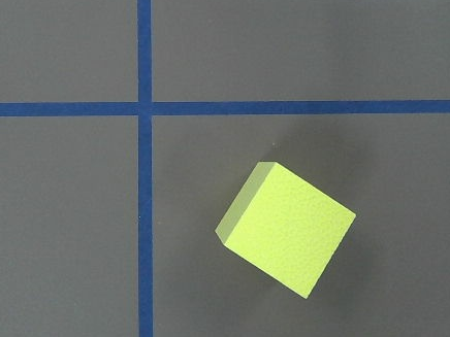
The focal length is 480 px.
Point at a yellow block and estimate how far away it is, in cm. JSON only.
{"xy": [283, 225], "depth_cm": 29.3}
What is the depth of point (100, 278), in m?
0.34
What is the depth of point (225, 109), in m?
0.36
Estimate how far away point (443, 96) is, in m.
0.37
